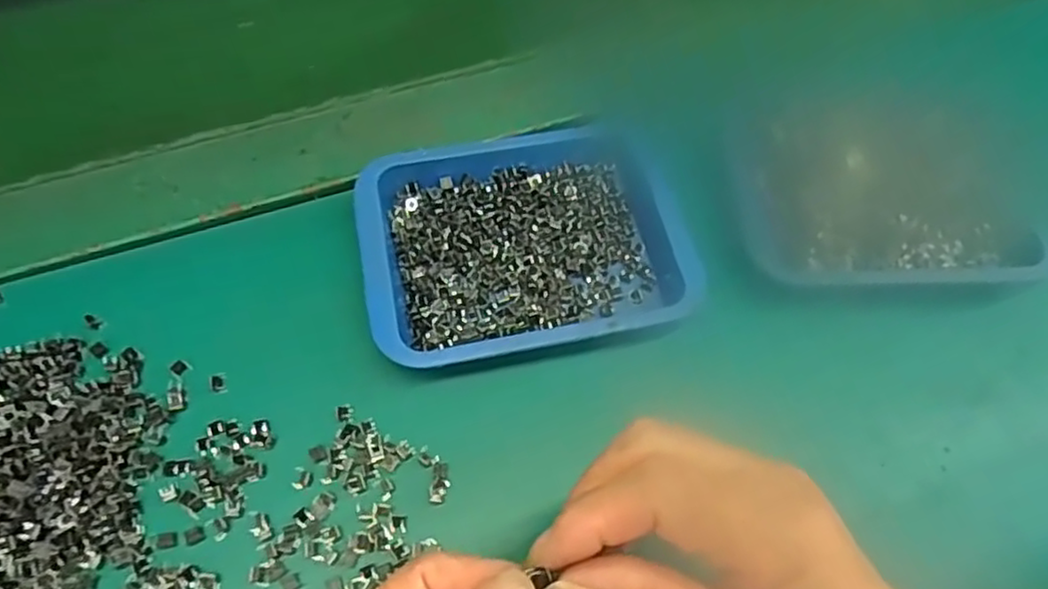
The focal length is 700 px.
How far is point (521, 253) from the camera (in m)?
0.340
